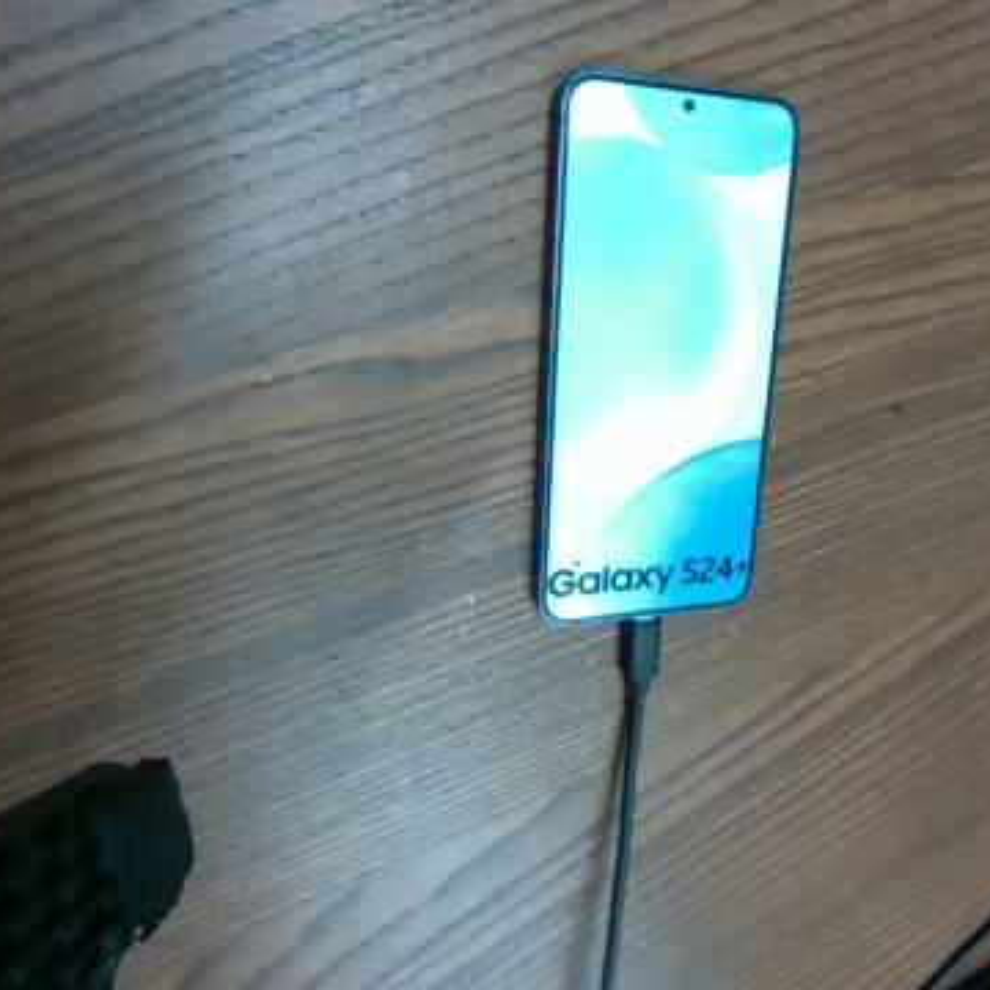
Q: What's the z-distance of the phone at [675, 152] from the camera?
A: 0.249 m.
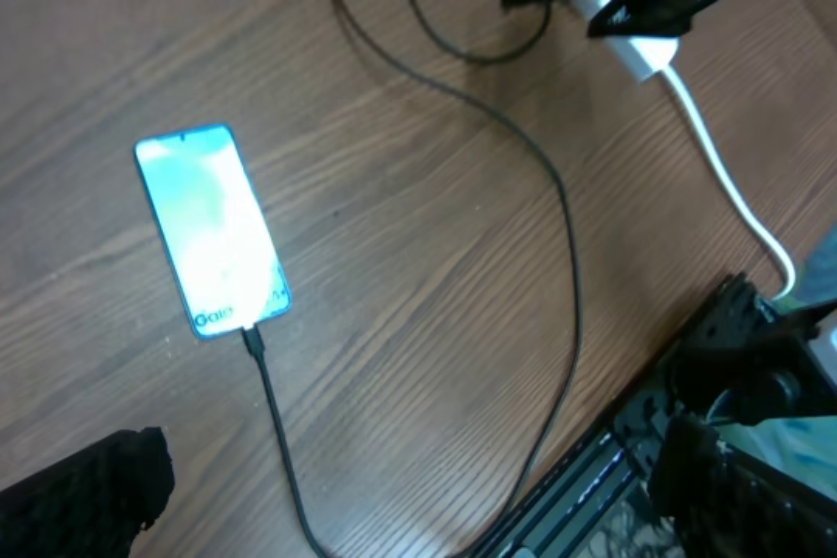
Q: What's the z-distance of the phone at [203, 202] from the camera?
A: 0.384 m.
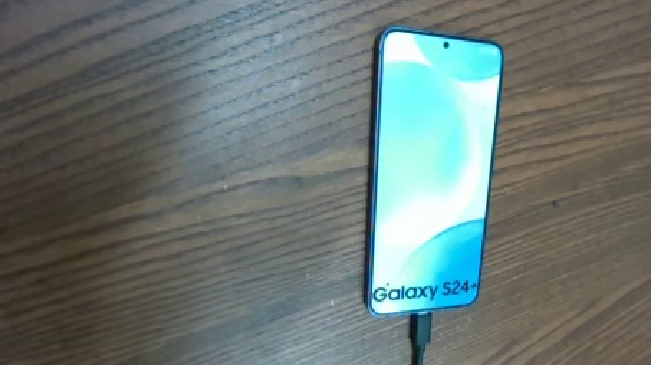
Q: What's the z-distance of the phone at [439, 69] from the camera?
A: 0.249 m.
